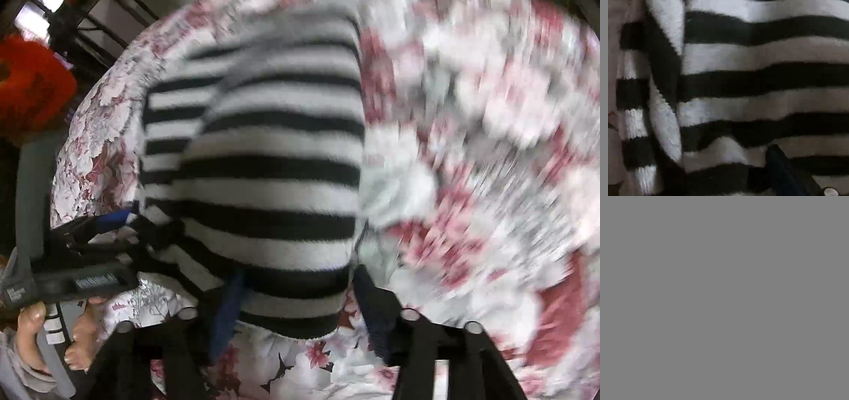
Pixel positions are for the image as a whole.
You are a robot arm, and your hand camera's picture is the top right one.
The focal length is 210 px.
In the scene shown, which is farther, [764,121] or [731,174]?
[764,121]

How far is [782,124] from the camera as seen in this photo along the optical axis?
0.115 metres

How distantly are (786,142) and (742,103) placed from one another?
3.4cm

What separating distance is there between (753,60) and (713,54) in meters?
0.024

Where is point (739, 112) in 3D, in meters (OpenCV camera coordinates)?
(0.005, 0.007, 0.110)

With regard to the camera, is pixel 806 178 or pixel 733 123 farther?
pixel 733 123

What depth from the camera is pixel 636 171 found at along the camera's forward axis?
0.089m

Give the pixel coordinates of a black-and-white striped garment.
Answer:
(763,55)

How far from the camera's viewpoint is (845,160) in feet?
0.346

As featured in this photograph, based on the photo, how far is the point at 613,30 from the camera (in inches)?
4.52

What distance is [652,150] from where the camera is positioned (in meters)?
0.093

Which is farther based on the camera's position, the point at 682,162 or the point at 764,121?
the point at 764,121

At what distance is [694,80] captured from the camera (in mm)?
97

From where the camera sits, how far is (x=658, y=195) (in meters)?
0.090

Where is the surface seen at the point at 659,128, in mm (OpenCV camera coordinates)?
(-31, 14, 92)

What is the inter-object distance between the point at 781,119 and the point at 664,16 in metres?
0.080

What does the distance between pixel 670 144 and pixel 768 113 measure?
0.054 meters

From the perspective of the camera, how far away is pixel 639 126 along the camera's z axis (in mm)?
93
